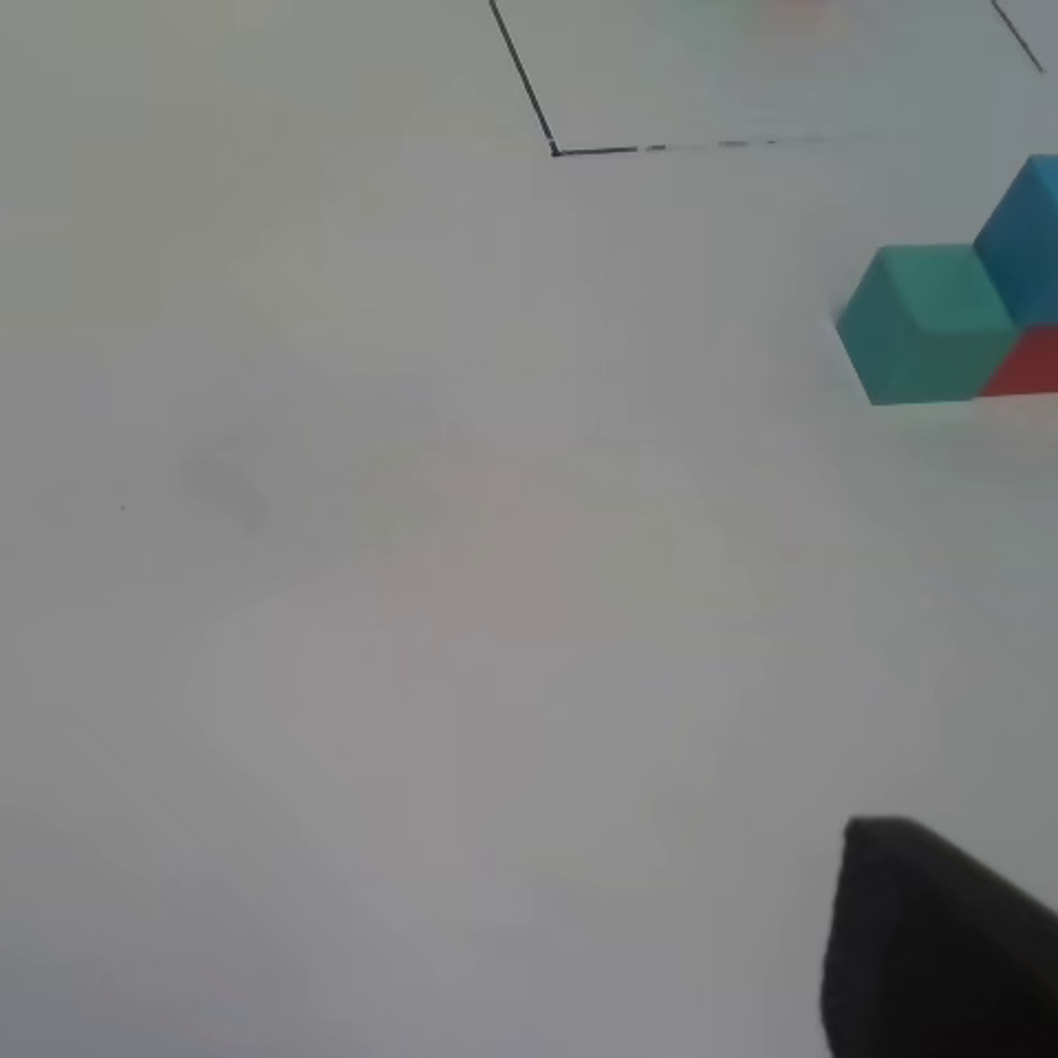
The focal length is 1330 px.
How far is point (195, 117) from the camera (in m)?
0.534
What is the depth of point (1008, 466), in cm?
46.9
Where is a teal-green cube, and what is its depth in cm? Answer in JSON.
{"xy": [931, 331], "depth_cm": 45.2}
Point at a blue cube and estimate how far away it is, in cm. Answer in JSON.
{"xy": [1019, 243], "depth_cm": 45.4}
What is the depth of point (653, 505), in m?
0.443
